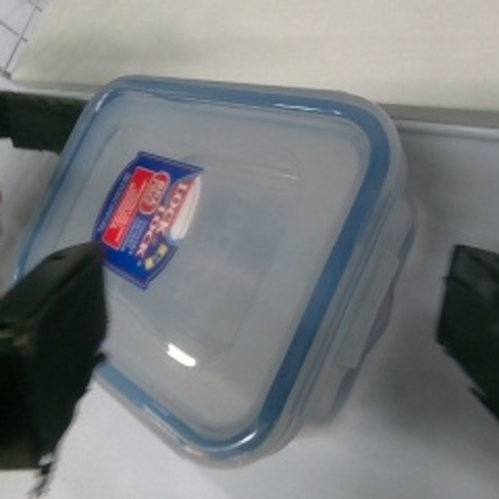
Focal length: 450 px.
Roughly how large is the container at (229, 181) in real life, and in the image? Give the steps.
Physical size ≈ 12.6 cm
Edges: (52, 184), (386, 324)
Size in pixels = sqrt((386 - 52)^2 + (324 - 184)^2) = 362 px
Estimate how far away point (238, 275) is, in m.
0.109
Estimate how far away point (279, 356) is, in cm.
9.7
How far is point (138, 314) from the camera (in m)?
0.123
